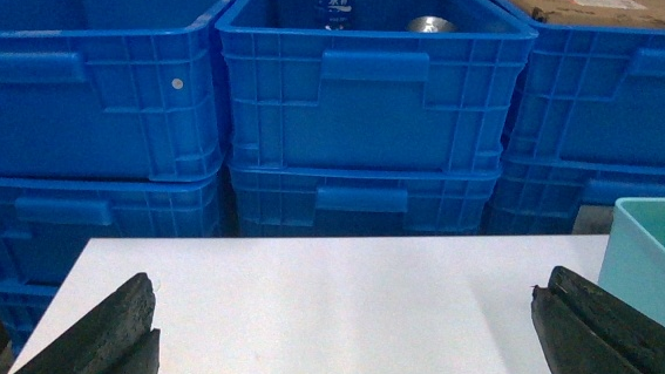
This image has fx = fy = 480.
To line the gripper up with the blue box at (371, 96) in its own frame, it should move 5.6 centimetres to the right and 11.1 centimetres down.
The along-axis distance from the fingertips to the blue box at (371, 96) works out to 38.4 centimetres.
